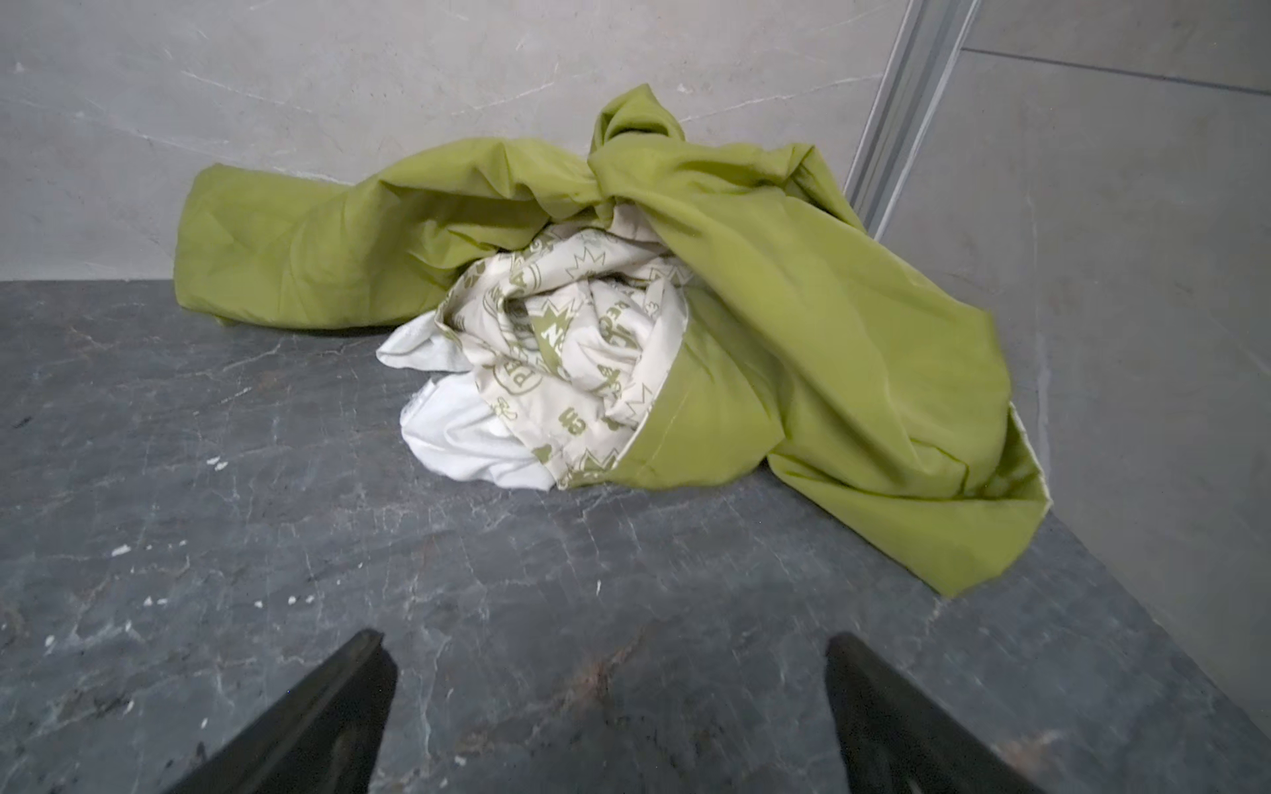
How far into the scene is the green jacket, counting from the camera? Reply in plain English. 19.1 centimeters.
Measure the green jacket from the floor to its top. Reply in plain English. It stands 14.1 centimeters high.
